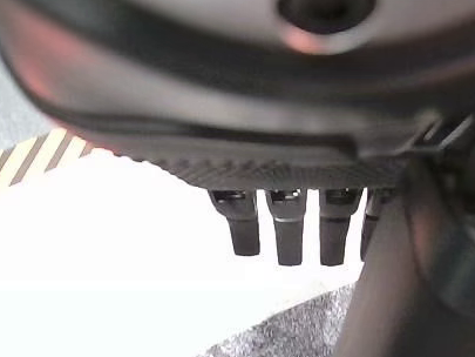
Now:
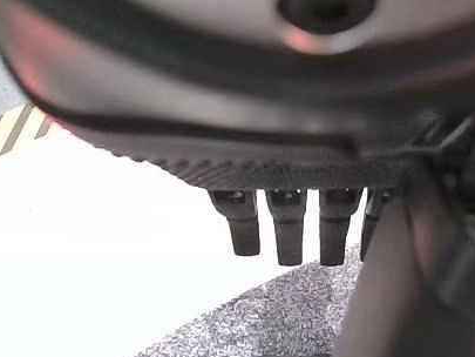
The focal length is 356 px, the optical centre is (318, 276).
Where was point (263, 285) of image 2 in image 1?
[292, 309]
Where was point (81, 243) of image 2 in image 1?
[118, 262]
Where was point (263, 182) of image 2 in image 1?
on the gripper
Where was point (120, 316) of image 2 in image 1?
[153, 335]
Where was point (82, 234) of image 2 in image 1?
[120, 253]
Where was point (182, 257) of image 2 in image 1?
[214, 279]
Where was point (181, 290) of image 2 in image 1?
[212, 311]
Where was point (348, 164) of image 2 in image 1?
on the gripper
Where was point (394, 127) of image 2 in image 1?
on the gripper
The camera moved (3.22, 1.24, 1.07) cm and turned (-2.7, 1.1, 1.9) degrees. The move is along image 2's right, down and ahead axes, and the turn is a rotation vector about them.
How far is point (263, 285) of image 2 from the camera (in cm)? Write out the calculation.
Match in image 1: (292, 309)
Lens distortion: small
Without the rotation = (292, 309) rotated by (2.7, -1.1, -1.9) degrees = (286, 293)
Disparity in x = 286 - 263 = 23 px
Pixels from centre = 286 - 318 = -32 px
Depth = (focal length · move right - pixels from centre · move ahead) / disparity = (356 · 3.22 - (-32) · 1.07) / 23 = (1146.32 - (-34.24)) / 23 = 1180.56 / 23 = 51.3 cm
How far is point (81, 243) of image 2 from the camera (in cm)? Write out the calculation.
Match in image 1: (118, 262)
Lens distortion: small
Without the rotation = (118, 262) rotated by (2.7, -1.1, -1.9) degrees = (108, 252)
Disparity in x = 108 - 81 = 27 px
Pixels from centre = 108 - 318 = -210 px
Depth = (focal length · move right - pixels from centre · move ahead) / disparity = (356 · 3.22 - (-210) · 1.07) / 27 = (1146.32 - (-224.7)) / 27 = 1371.02 / 27 = 50.8 cm
